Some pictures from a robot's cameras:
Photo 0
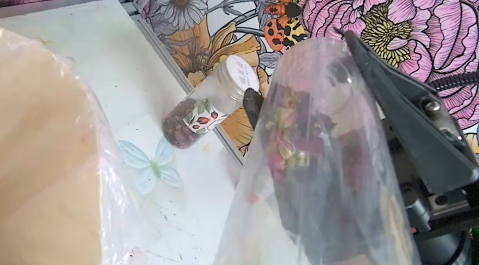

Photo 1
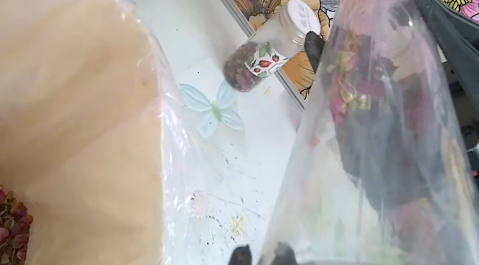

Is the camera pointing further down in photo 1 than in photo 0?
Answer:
Yes
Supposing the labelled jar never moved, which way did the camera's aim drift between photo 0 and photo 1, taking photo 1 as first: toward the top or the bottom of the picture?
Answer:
The top
